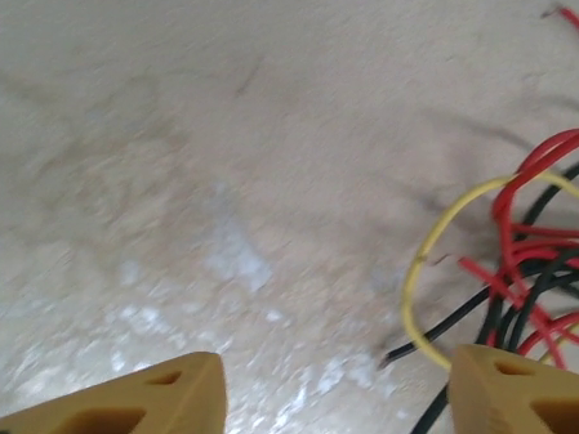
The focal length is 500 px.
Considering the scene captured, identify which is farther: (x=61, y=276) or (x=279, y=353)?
(x=279, y=353)

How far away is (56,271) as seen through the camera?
13.9 centimetres

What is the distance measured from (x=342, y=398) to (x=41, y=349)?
0.094 meters

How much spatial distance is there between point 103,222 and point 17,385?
0.159ft

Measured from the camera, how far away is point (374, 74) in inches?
6.18

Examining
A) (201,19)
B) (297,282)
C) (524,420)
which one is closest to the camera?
(524,420)

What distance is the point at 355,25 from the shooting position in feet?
0.499

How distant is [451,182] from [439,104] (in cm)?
2.8

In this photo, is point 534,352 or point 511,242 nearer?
point 511,242

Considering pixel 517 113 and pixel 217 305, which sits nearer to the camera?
pixel 217 305

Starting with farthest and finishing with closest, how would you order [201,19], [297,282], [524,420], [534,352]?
[534,352] → [297,282] → [201,19] → [524,420]

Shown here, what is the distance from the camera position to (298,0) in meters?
0.145

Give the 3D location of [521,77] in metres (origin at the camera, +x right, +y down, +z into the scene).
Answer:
(0.085, -0.051, 0.175)

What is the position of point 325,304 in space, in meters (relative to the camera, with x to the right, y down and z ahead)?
(0.012, 0.028, 0.166)

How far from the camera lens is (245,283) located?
156 mm

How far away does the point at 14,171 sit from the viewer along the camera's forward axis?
13.1 centimetres

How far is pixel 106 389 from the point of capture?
8.0 cm

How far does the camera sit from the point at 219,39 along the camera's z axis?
141mm

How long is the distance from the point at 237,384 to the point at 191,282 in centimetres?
3.7

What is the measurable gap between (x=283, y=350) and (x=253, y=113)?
0.075m

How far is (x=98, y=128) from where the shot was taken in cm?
13.5

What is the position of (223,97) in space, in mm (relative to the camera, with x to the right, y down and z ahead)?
(-19, -34, 144)

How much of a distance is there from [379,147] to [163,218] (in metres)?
0.071
